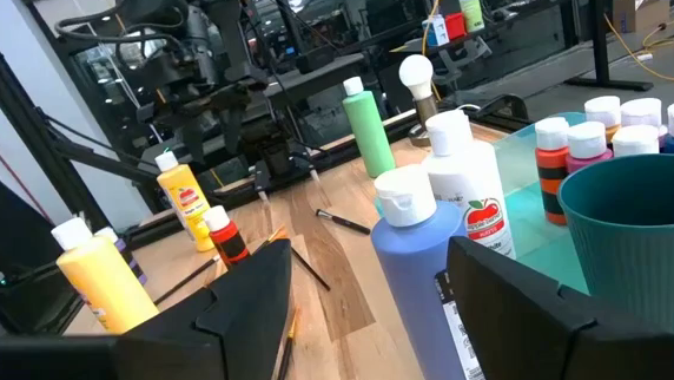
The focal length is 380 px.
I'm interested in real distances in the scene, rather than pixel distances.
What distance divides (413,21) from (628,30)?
1.92m

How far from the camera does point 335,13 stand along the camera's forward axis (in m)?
3.44

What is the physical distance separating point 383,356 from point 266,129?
1.649 feet

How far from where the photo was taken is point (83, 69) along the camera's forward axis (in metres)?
3.17

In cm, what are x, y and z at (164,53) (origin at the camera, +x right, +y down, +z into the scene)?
(-20.3, -16.0, 44.5)

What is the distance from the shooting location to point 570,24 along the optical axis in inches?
141.07

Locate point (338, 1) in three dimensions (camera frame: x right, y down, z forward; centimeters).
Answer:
(1.6, -169.3, 340.5)

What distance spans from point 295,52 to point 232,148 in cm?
94.3

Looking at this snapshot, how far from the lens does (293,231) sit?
567 millimetres

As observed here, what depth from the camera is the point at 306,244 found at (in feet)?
1.70

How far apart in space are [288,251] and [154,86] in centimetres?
43.9

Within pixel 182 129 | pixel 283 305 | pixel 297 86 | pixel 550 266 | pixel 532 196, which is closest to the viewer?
pixel 283 305

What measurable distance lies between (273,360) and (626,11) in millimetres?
4441

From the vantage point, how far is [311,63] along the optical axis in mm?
1264

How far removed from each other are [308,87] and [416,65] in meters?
0.62

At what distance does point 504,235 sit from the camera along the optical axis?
10.31 inches

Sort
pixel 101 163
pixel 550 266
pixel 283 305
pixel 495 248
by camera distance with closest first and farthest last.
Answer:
pixel 283 305 < pixel 495 248 < pixel 550 266 < pixel 101 163

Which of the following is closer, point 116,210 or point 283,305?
point 283,305

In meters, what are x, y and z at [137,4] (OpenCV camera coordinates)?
(-0.227, -0.211, 0.428)

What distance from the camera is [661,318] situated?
0.21m

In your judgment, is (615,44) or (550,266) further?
(615,44)

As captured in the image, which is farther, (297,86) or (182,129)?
(297,86)

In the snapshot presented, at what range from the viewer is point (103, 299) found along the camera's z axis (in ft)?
1.25
